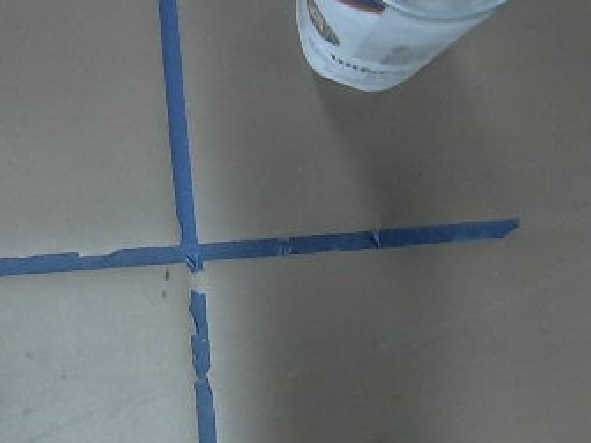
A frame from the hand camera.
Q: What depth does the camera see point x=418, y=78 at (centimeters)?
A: Roughly 45.8 centimeters
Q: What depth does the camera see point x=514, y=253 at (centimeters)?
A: Roughly 46.5 centimeters
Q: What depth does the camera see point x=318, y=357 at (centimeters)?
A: Roughly 46.3 centimeters
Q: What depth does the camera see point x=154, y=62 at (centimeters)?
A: Roughly 45.1 centimeters
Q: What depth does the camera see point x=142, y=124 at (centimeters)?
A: Roughly 45.2 centimeters
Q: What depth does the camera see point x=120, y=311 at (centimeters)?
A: Roughly 45.7 centimeters
